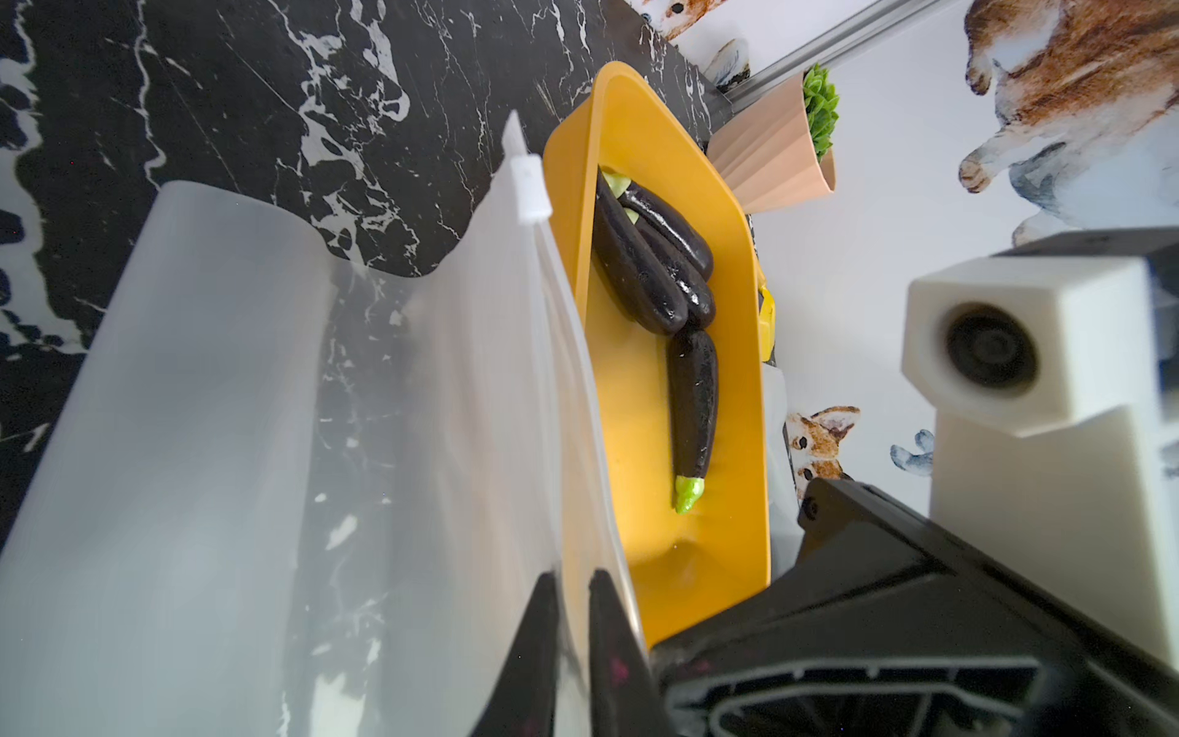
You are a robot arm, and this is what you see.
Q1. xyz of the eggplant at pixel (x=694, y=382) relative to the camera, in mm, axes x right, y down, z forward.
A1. [105, 20, 367]

